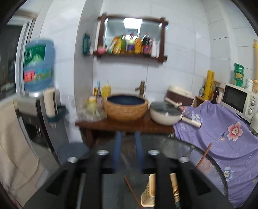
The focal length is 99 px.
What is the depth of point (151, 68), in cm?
98.7
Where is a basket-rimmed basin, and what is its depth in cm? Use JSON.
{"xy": [126, 107], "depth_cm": 68.5}
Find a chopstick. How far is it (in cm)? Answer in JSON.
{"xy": [204, 156], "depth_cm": 19.9}
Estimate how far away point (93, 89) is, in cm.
105.7
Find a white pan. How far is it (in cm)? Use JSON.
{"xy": [166, 115], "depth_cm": 68.5}
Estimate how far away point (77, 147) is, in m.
0.759
